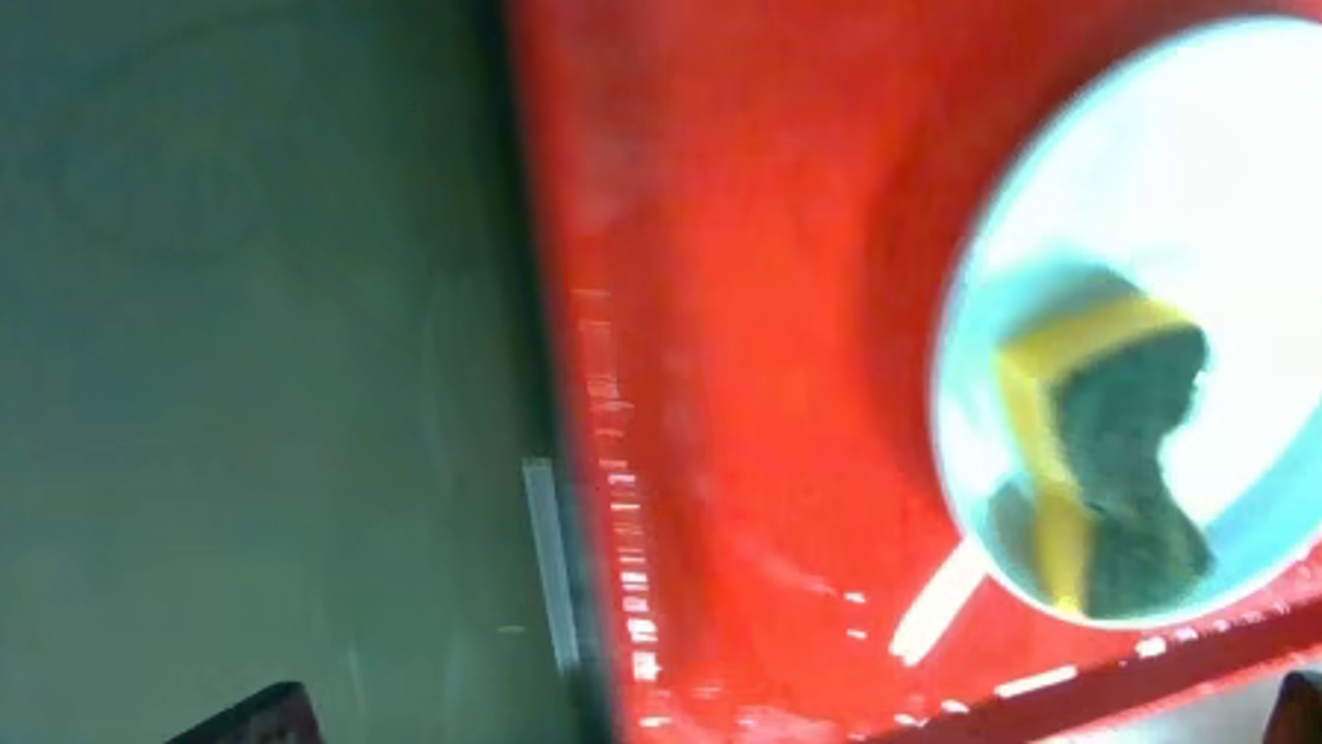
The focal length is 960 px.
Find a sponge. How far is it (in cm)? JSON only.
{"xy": [1099, 373], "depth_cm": 26.4}
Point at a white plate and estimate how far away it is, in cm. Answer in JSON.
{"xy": [1229, 181], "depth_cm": 28.7}
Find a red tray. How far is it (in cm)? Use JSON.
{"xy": [810, 31], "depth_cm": 23.0}
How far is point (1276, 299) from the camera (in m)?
0.310
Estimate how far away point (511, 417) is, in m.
0.237
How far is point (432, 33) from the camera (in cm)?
20.2
